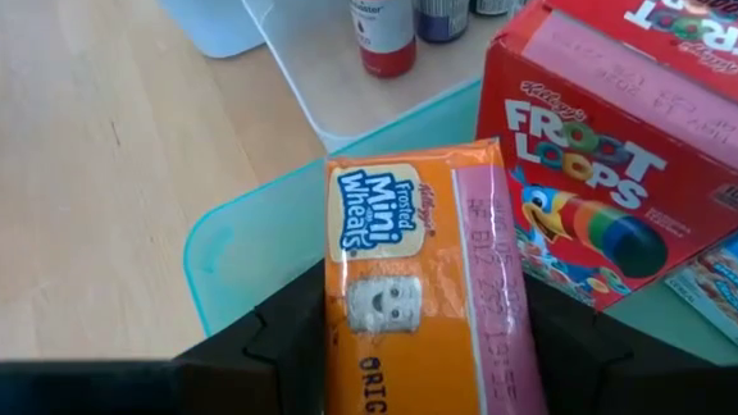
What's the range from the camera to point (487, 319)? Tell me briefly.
Estimated at 7.6 cm.

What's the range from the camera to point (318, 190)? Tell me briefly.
Estimated at 16.8 cm.

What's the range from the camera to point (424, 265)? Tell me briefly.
Estimated at 8.1 cm.

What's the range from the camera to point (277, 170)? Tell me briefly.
Estimated at 24.6 cm.

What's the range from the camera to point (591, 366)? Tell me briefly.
Estimated at 6.1 cm.

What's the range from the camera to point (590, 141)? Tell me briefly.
Estimated at 10.7 cm.

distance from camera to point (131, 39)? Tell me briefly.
It's about 31.7 cm away.

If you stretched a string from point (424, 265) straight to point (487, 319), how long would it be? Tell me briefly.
Straight line: 1.5 cm.

